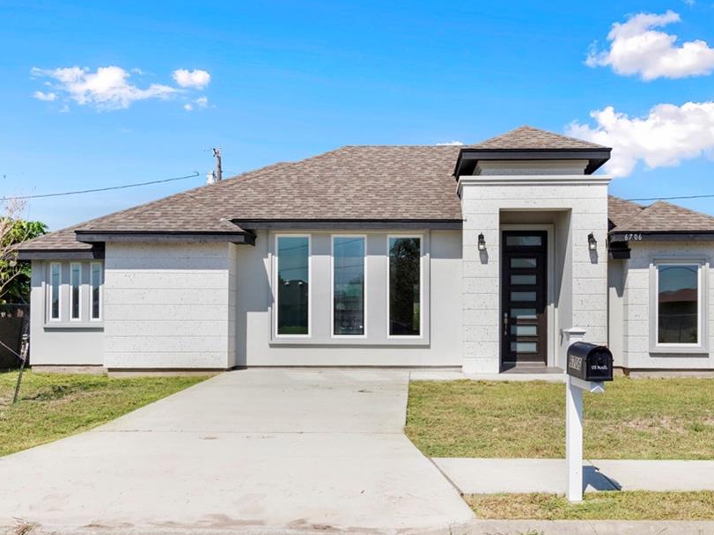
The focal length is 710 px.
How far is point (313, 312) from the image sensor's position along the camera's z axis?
16.3m

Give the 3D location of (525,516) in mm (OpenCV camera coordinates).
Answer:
(1385, 2054, 5779)

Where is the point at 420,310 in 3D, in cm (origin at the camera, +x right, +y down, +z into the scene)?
(146, 98, 1615)

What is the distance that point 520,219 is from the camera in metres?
16.4

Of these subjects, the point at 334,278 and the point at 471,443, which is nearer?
the point at 471,443

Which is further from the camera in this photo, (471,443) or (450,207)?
(450,207)

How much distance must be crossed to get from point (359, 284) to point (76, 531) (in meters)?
10.9

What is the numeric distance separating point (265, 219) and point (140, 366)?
4.28m

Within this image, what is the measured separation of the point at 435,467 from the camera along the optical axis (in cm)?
737

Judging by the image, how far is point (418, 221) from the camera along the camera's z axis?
1587 cm

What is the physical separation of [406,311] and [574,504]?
10.3 metres

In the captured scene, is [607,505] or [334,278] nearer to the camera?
[607,505]

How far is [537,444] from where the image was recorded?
839 centimetres

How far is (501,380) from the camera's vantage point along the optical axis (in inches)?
575

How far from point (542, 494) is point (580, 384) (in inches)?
42.6

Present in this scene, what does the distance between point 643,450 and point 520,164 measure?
831 centimetres

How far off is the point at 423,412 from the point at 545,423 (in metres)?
1.92

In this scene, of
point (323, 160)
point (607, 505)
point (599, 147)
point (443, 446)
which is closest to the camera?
point (607, 505)

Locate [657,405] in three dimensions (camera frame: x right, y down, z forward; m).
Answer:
(4.86, 2.23, 11.24)

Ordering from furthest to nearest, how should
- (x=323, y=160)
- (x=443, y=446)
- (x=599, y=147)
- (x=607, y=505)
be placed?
(x=323, y=160) > (x=599, y=147) > (x=443, y=446) > (x=607, y=505)

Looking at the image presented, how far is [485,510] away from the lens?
19.5ft

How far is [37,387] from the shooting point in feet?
46.4

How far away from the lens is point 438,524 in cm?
571
